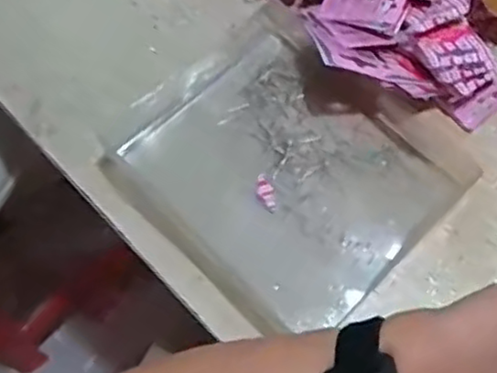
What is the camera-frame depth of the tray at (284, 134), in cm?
50.0
